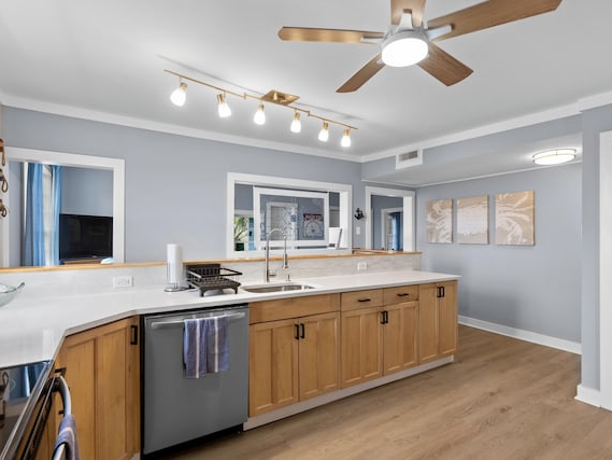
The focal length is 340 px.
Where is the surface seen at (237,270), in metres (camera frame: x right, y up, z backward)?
(-0.61, -0.36, -2.98)

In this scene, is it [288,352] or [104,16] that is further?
[288,352]

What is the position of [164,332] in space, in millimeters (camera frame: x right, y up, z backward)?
(-834, -601, -1994)

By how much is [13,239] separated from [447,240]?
222 inches

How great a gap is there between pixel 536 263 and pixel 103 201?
587cm

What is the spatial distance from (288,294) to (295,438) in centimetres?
94

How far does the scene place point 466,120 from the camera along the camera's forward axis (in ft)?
10.9

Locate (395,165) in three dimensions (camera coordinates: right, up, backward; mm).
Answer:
(1191, 861, -4502)

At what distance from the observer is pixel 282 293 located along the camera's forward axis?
2417 mm

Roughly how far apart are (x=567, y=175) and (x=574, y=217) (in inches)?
19.9

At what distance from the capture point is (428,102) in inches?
114

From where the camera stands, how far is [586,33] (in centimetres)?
187

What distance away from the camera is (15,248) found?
3.80 meters

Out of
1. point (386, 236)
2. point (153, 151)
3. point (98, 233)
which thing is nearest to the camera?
point (153, 151)

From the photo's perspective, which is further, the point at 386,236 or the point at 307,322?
the point at 386,236

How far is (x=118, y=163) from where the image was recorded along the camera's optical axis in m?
3.29

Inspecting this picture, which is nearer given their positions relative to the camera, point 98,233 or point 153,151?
point 153,151

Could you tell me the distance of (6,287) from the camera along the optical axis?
2101mm

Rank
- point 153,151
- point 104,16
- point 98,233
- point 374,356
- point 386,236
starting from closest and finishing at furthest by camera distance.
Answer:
point 104,16
point 374,356
point 153,151
point 98,233
point 386,236

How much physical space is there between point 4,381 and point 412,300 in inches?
112

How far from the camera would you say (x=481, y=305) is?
4.87m

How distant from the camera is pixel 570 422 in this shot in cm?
242

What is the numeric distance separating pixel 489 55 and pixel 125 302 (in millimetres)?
2779
